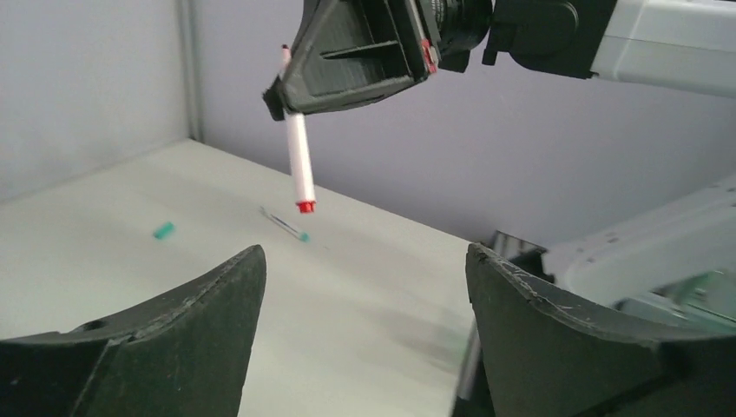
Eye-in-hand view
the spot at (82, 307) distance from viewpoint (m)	0.427
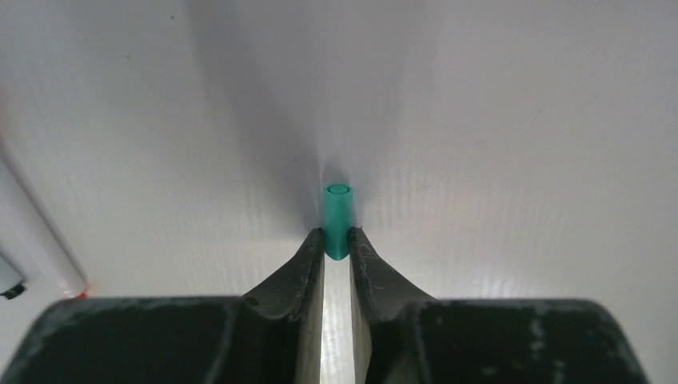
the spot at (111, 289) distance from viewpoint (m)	0.151
